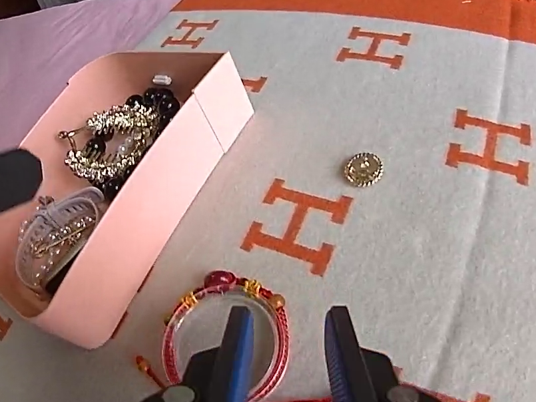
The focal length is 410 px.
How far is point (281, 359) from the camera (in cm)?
16.3
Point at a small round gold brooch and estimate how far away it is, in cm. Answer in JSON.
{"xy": [365, 168], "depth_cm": 20.7}
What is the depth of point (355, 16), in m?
0.29
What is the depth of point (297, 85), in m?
0.26
